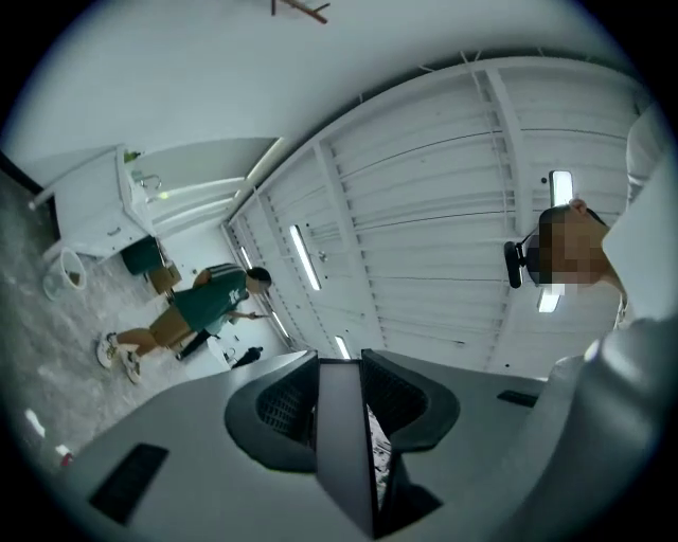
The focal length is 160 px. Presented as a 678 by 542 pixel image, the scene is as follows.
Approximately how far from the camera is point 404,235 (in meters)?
1.797

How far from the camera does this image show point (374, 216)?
191.8 centimetres

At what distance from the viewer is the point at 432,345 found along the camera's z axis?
222.7cm

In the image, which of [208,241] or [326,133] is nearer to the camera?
[326,133]

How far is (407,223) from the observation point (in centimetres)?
170.1

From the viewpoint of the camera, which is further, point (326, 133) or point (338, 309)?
point (338, 309)

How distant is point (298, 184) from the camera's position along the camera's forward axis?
2.419 m

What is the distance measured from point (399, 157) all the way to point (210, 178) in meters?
2.808

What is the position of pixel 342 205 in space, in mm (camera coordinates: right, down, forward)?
(53, -862, 1985)

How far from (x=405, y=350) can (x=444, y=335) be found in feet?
3.032

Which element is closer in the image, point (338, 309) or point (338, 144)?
point (338, 144)

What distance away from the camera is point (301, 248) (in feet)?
8.369

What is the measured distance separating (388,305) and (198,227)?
5.189 meters

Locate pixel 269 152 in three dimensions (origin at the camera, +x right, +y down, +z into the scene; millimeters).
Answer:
(-1036, -1794, 1962)

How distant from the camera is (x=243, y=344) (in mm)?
4802

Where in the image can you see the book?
[344,446]

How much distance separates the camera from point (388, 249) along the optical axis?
2011 mm

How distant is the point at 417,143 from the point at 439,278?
59.72 inches
